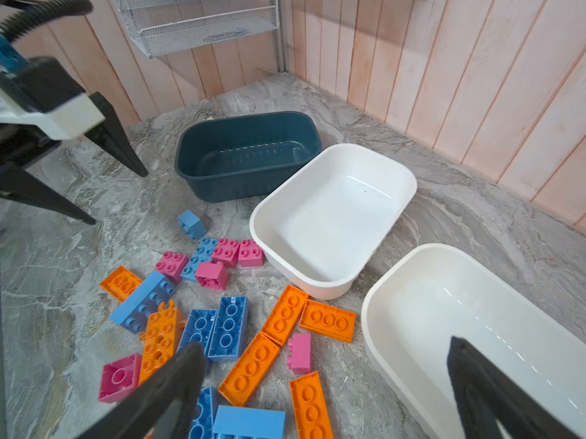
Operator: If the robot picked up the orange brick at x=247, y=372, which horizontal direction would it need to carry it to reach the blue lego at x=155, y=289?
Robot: Left
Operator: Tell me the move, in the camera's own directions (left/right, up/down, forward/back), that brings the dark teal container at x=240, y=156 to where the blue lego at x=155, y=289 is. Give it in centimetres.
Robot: 3.7 cm left, then 19.7 cm down, then 20.4 cm back
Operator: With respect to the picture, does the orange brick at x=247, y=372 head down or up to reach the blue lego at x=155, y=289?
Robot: Up
